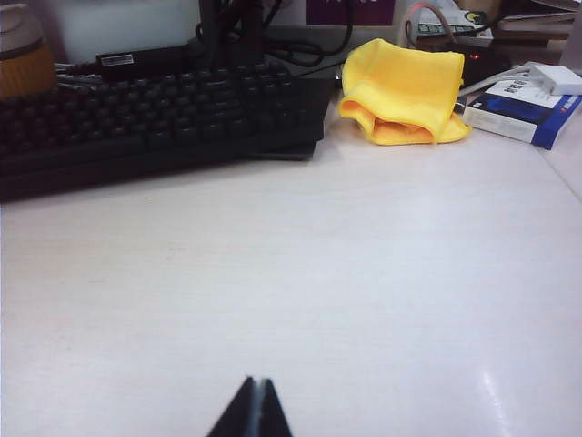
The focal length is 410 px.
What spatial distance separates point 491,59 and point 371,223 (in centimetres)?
35.4

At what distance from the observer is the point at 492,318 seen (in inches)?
10.15

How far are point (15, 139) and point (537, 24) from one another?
0.66m

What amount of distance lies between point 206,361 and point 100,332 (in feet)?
0.23

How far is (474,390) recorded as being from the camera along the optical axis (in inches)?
8.70

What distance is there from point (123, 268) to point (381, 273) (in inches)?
7.22

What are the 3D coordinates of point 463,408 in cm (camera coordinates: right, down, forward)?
(8.5, 9.7, 21.3)

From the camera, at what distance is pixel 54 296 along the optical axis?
27.6 centimetres

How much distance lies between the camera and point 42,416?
0.21 meters

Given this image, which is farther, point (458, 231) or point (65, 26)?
point (65, 26)

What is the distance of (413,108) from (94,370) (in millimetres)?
394

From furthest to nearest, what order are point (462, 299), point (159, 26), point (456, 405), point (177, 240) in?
point (159, 26)
point (177, 240)
point (462, 299)
point (456, 405)

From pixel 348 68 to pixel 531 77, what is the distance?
8.87 inches

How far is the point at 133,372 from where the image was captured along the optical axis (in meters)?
0.23

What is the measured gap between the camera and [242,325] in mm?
255

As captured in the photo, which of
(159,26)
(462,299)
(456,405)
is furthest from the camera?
(159,26)

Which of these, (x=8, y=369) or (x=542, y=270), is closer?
(x=8, y=369)

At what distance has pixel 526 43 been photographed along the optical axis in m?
0.62

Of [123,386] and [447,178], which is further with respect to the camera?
[447,178]

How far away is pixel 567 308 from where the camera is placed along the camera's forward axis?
26.3cm

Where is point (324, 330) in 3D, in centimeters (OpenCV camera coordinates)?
(1.6, 6.7, 25.2)

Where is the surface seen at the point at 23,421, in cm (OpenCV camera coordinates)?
(-14.0, 10.3, 20.9)

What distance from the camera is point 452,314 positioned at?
0.26m
